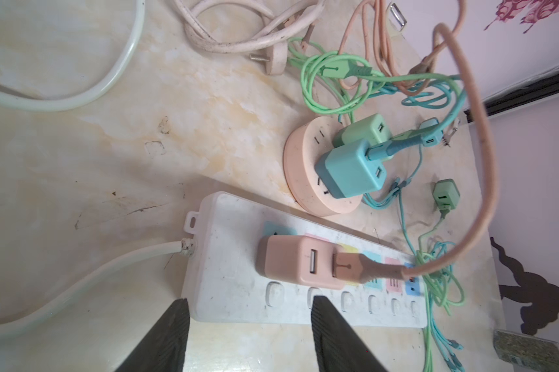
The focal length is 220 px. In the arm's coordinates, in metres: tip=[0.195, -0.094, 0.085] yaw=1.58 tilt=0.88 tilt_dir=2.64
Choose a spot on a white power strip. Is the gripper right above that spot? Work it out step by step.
White power strip: pixel (230, 271)
Where the gripper would land: (206, 294)
Gap right in the picture ≈ 0.016 m
Gap up in the picture ≈ 0.012 m
Picture right, in the arm's axes = (cos(yaw), sin(yaw)) = (cos(1.58), sin(1.58)) = (-0.009, 1.000)
Picture up, in the arm's axes = (-sin(yaw), cos(yaw)) = (-1.000, -0.009)
Move = gap right × picture right + gap up × picture up = 0.016 × (-0.009, 1.000) + 0.012 × (-1.000, -0.009) = (-0.012, 0.016) m
Target = tip + move = (0.195, -0.094) + (-0.012, 0.016) = (0.183, -0.078) m
Length of the move = √((-0.012)² + 0.016²) = 0.02000 m
Lined up (within 0.02 m)? 0.02000 ≥ 0.02, so no
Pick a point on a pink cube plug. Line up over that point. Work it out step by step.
Pink cube plug: pixel (298, 264)
Where the gripper would land: (206, 294)
Gap right in the picture ≈ 0.038 m
Gap up in the picture ≈ 0.017 m
Picture right, in the arm's axes = (cos(yaw), sin(yaw)) = (cos(1.58), sin(1.58)) = (-0.009, 1.000)
Picture up, in the arm's axes = (-sin(yaw), cos(yaw)) = (-1.000, -0.009)
Move = gap right × picture right + gap up × picture up = 0.038 × (-0.009, 1.000) + 0.017 × (-1.000, -0.009) = (-0.017, 0.038) m
Target = tip + move = (0.195, -0.094) + (-0.017, 0.038) = (0.178, -0.056) m
Length of the move = √((-0.017)² + 0.038²) = 0.042 m
Already lined up (within 0.02 m)? 0.042 ≥ 0.02, so no
